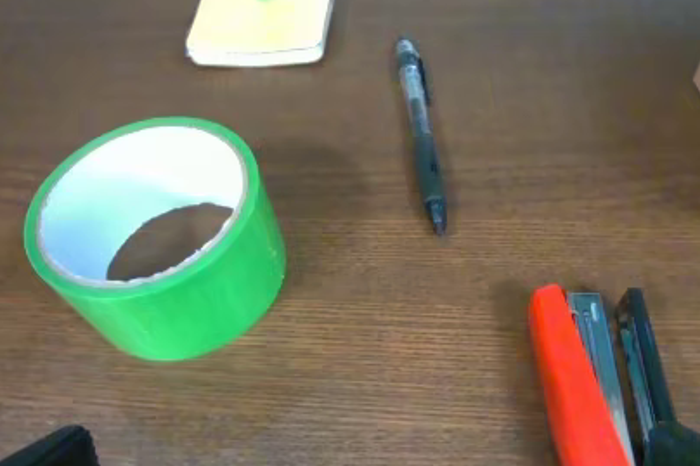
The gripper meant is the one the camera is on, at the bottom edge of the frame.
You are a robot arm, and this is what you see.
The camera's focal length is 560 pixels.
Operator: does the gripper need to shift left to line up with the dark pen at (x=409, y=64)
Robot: No
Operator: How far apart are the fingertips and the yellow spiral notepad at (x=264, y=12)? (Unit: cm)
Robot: About 32.1 cm
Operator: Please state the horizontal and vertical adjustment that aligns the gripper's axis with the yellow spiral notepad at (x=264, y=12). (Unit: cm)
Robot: Left 7.1 cm; up 5.5 cm
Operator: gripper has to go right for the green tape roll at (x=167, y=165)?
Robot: No
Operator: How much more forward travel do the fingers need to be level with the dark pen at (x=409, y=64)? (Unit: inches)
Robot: About 10.1 in
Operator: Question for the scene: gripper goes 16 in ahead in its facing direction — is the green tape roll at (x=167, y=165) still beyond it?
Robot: No
